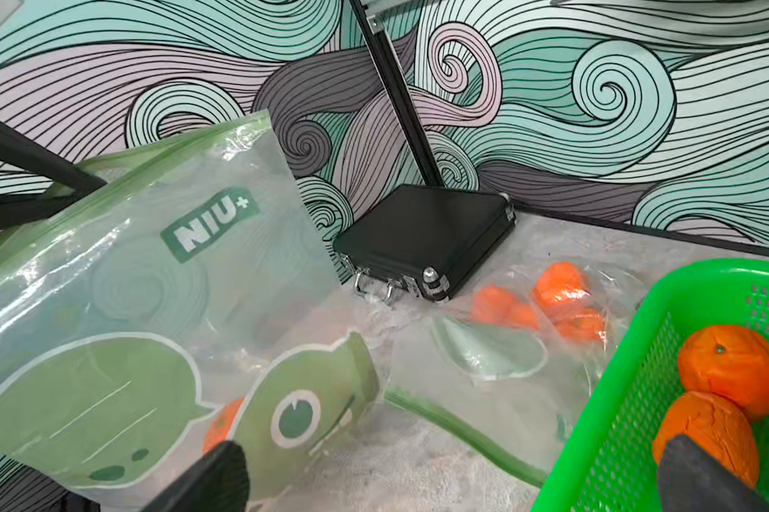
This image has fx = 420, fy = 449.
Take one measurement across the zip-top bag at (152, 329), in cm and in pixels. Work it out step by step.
Physical size ≈ 25.6 cm
Edges: (52, 217), (287, 481)
Size in the image = √((287 - 52)² + (481 - 217)²) = 353 px
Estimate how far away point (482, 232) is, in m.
0.687
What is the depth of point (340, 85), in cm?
83.5
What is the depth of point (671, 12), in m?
0.474
